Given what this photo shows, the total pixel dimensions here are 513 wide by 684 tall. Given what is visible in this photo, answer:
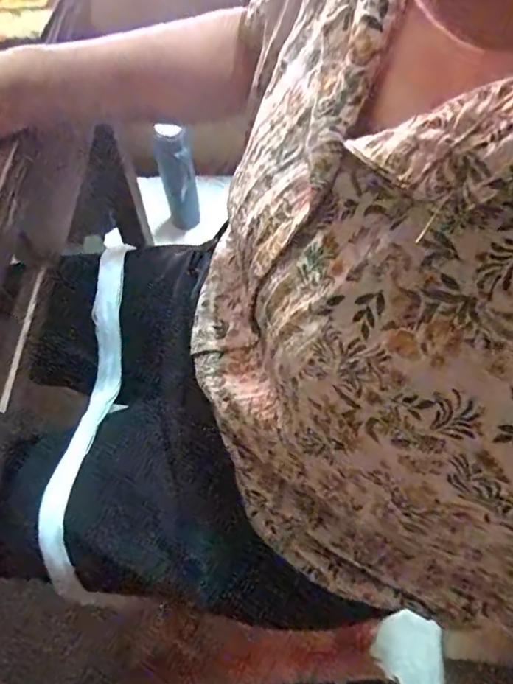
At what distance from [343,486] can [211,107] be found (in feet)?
2.23

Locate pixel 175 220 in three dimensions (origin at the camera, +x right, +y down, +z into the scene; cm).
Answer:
(-17.7, -26.3, 109.2)

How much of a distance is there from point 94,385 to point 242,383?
28.0 centimetres

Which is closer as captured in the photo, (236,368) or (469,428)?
(469,428)

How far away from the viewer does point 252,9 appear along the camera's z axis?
410mm

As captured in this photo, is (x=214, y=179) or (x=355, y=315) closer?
(x=355, y=315)

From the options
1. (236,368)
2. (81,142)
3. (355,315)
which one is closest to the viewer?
(355,315)

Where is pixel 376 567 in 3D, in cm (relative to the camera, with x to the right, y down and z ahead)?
(8.0, 15.1, 33.8)

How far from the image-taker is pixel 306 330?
0.744 feet

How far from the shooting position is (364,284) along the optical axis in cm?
19.8

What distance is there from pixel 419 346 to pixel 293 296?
7.5 cm

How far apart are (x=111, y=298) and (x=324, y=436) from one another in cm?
37.2

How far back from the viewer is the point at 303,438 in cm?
25.3

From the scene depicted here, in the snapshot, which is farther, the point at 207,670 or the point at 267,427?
the point at 207,670

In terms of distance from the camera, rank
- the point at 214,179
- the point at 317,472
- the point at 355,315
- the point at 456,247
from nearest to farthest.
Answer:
the point at 456,247, the point at 355,315, the point at 317,472, the point at 214,179

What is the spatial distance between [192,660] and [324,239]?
2.078 feet

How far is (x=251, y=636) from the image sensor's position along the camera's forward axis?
66.9 centimetres

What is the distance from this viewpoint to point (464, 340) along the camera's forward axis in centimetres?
16.8

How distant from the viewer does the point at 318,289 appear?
0.22 m

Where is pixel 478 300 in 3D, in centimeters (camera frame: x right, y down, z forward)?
(7.2, -1.4, 16.4)

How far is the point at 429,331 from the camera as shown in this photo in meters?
0.18

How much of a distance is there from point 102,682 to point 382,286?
648 mm

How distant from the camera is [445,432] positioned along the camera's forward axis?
187mm
